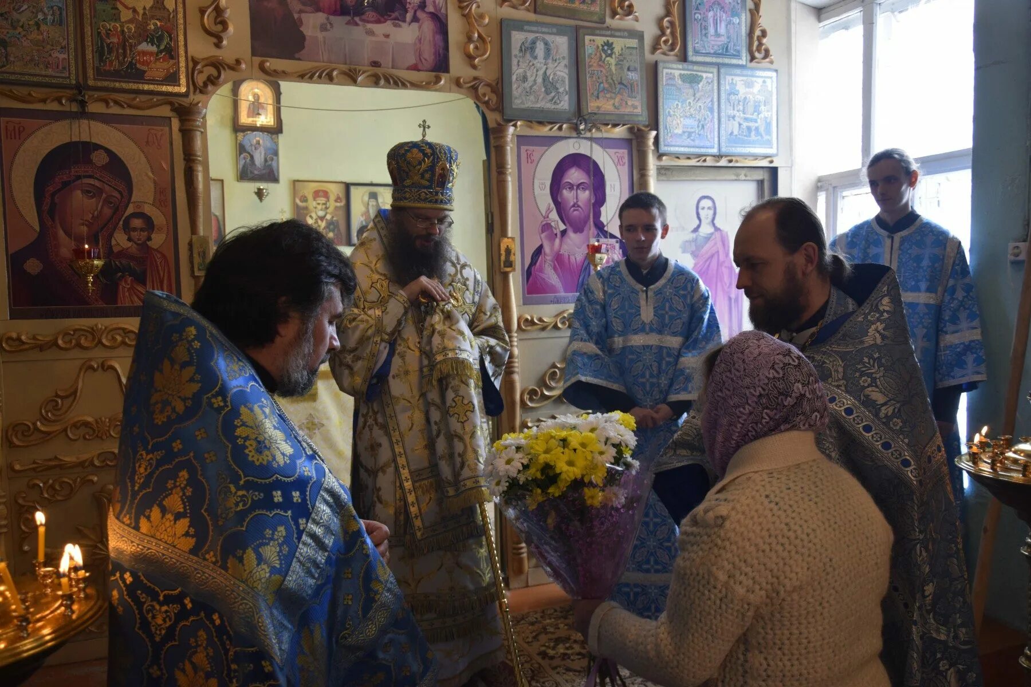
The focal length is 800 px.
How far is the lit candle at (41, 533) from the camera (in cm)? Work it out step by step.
Edges: (40, 510), (40, 564)
True size ≈ 12.2 cm
Apparent size = 564 - 510 = 54 px
Depth = focal length * true size / apparent size = 800 * 12.2 / 54 = 180.7 cm
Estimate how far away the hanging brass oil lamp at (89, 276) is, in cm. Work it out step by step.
Edges: (90, 258), (90, 293)
True size ≈ 16.2 cm
Apparent size = 293 - 258 = 35 px
Depth = focal length * true size / apparent size = 800 * 16.2 / 35 = 370.3 cm
